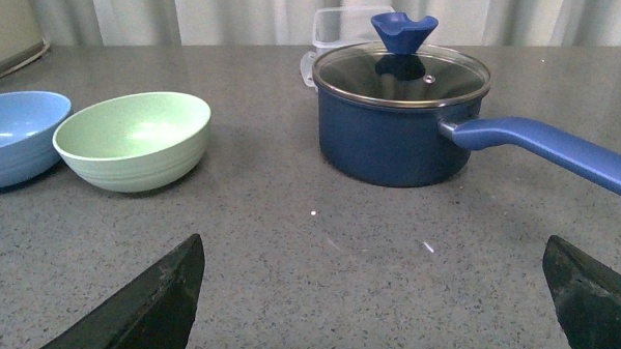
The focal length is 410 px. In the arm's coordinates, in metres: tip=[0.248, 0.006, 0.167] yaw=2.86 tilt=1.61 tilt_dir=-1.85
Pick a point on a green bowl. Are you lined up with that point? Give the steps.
Green bowl: at (130, 143)
Going straight down, the gripper lands: below the image
Gap right in the image ~ -0.225 m
Gap up in the image ~ 0.306 m
Image right, in the arm's axes = (cos(yaw), sin(yaw)) = (cos(2.86), sin(2.86)) = (-0.961, 0.278)
Image up, in the arm's axes = (-sin(yaw), cos(yaw)) = (-0.278, -0.961)
Move = gap right * image right + gap up * image up = -0.225 * (-0.961, 0.278) + 0.306 * (-0.278, -0.961) = (0.131, -0.357) m
Target = tip + move = (0.248, 0.006) + (0.131, -0.357) = (0.379, -0.351) m
Length of the move = sqrt(0.131**2 + (-0.357)**2) = 0.380 m
Lined up (within 0.02 m)? 0.380 >= 0.02, so no
